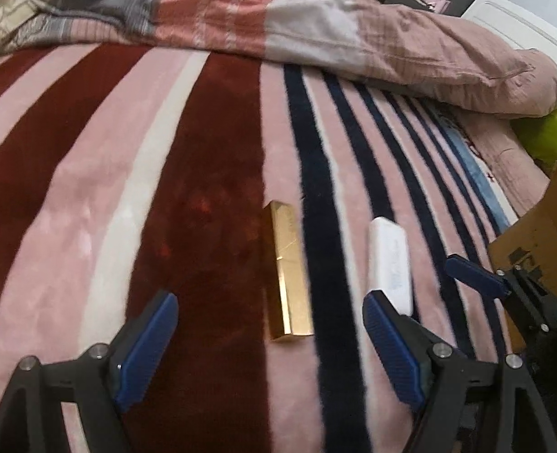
> Identify the one closer to the camera: the point at <278, 38> or the point at <203, 388>.
the point at <203, 388>
> From where this photo was taken, how far away is the point at <240, 309>?
approximately 14.8 centimetres
> Give the depth of the point at <187, 375> relative to the camera.
approximately 11.7 centimetres
> At what distance from the camera does the point at <362, 429> appear?
approximately 13.0 centimetres
> How much is the distance from the point at <203, 388> to the point at <434, 31>?
approximately 63.9 centimetres
> How far does the camera sit from the point at <434, 31>?
approximately 38.7 centimetres
> please estimate depth for the point at <208, 200>
approximately 18.2 centimetres
